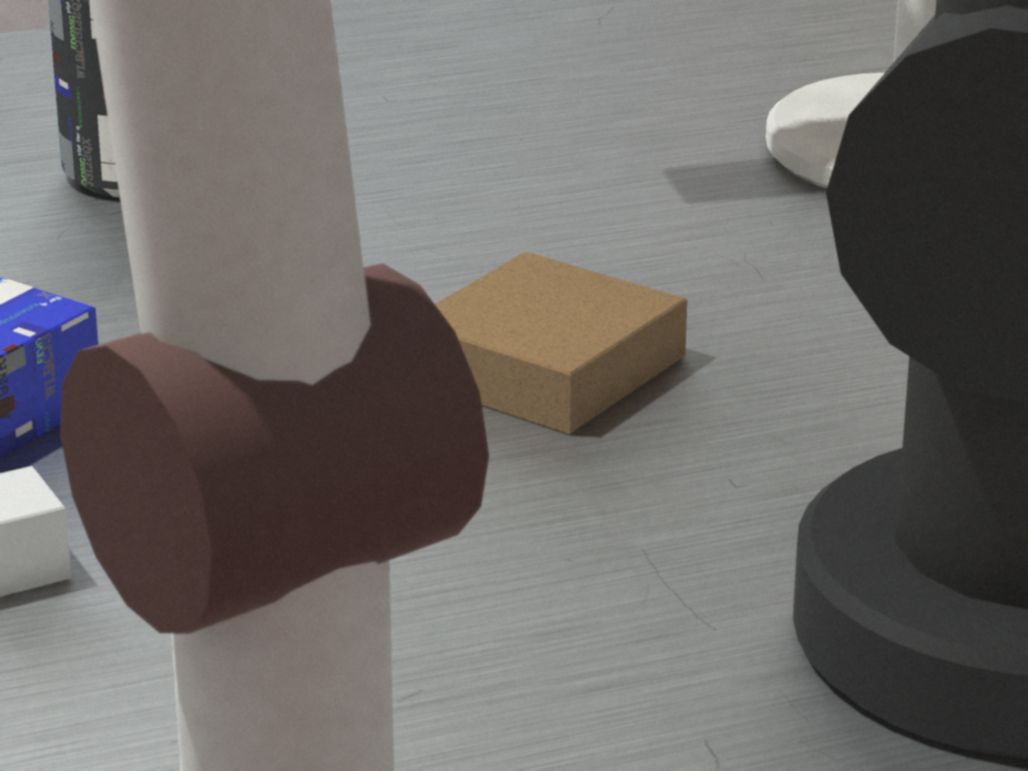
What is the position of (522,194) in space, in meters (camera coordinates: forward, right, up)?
(1.163, 0.003, 0.081)

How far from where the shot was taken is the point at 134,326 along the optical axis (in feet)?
3.44

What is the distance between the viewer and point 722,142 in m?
1.22

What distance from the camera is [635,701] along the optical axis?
2.689 ft

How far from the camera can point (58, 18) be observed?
3.709 feet

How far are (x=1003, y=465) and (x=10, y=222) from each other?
50.5cm

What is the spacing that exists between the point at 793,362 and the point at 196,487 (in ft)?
1.66

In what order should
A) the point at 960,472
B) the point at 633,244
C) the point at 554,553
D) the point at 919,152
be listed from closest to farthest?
the point at 919,152
the point at 960,472
the point at 554,553
the point at 633,244

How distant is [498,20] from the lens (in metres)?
1.36

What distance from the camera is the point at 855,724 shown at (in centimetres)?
80.9

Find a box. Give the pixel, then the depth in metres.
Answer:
(563, 338), 0.983 metres

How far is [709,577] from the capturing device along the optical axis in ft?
2.90

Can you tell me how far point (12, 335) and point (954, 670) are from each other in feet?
1.18

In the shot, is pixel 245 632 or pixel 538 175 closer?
pixel 245 632

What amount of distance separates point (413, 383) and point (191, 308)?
0.05 metres

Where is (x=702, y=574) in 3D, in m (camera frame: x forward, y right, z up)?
(0.885, 0.061, -0.061)

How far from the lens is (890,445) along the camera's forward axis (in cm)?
96.3

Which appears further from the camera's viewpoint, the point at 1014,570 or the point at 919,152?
the point at 1014,570
